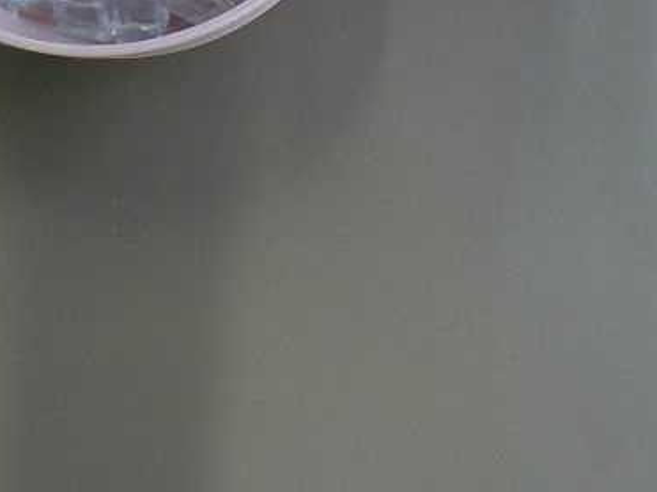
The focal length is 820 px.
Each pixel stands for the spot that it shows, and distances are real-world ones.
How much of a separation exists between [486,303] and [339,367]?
72 millimetres

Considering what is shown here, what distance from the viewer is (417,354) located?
0.368 m

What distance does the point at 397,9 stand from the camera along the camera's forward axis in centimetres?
36.6

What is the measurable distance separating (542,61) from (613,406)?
0.515 feet

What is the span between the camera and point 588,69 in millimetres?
364

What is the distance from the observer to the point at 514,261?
1.202ft

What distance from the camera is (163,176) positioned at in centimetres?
36.9

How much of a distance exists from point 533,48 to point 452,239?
0.091 metres

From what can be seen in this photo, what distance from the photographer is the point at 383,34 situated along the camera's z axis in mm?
366

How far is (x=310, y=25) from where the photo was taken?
1.203 ft

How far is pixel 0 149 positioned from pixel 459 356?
0.744 ft

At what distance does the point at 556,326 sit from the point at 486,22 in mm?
139

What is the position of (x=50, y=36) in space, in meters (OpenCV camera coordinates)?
(-0.105, -0.080, 0.313)

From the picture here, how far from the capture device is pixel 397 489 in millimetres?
369

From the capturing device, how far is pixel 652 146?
1.194 feet

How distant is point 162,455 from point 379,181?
0.523 ft

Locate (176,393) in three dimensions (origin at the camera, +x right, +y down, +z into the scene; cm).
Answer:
(-6.9, 6.7, 37.1)

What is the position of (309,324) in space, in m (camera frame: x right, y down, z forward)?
(-0.009, 0.036, 0.369)
